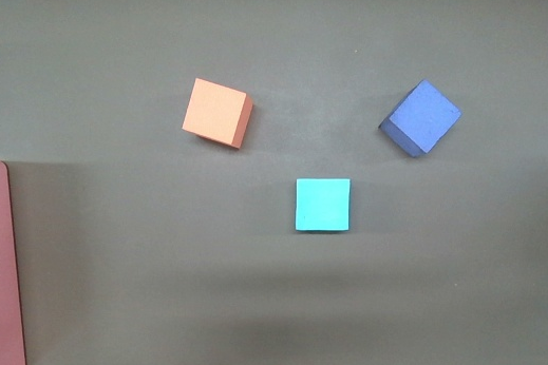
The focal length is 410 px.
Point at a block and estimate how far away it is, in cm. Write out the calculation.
Position in the image: (423, 116)
Edges: (400, 101), (441, 138)
Apparent size = √((441 − 400)² + (138 − 101)²) = 55 px
Physical size ≈ 6.1 cm
Distance from the camera = focal length × physical size / apparent size = 410 × 6.1 / 55 = 45.5 cm
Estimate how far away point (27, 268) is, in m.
0.553
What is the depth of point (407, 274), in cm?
53.5
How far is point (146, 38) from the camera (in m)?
0.512
